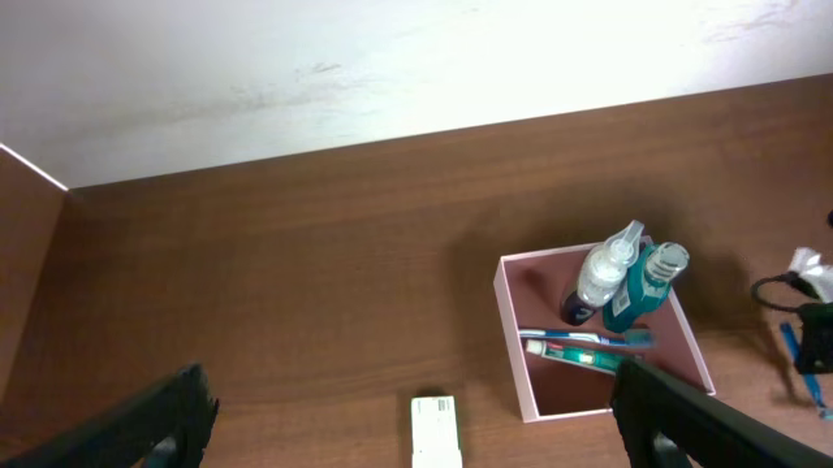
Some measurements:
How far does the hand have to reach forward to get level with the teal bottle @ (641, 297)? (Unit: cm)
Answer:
Moving straight along its axis, the tool tip reaches the level of the teal bottle @ (641, 297) after 31.4 centimetres.
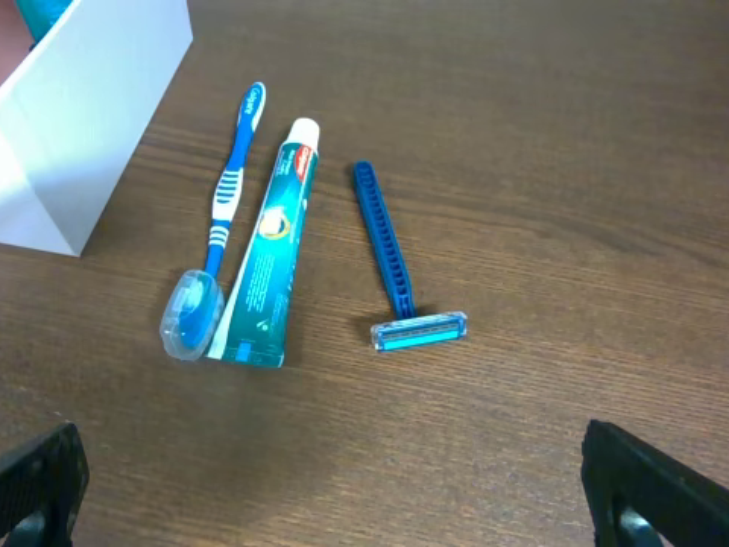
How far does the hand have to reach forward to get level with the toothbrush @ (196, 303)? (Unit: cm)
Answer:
Moving straight along its axis, the tool tip reaches the level of the toothbrush @ (196, 303) after 11.8 centimetres.
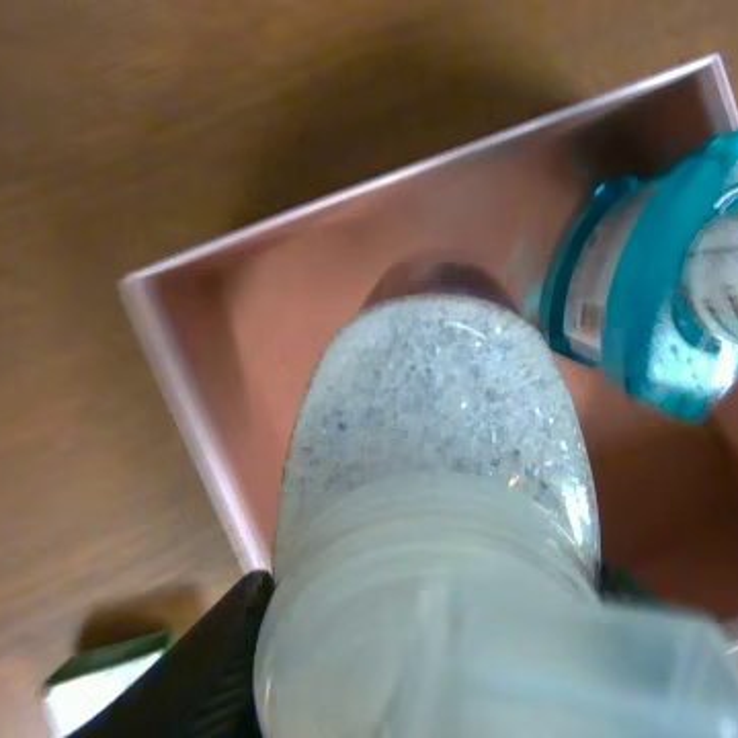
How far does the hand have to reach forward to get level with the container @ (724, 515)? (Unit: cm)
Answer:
Moving straight along its axis, the tool tip reaches the level of the container @ (724, 515) after 17.8 centimetres.
